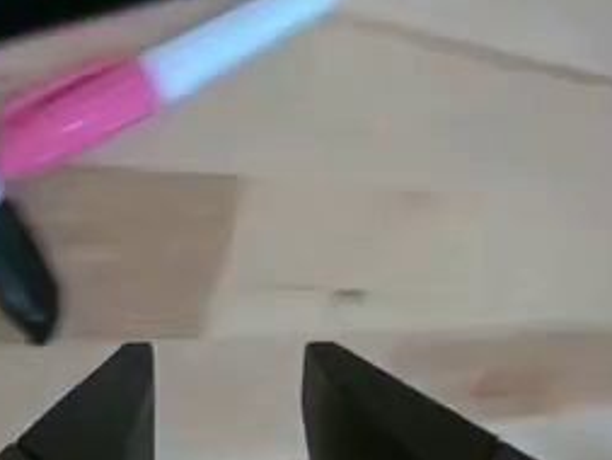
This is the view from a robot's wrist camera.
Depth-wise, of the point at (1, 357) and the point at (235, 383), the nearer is the point at (1, 357).
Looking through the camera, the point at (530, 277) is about 29.3 cm away.
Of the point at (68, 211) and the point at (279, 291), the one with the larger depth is the point at (279, 291).
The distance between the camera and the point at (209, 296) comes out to 20.7 cm.
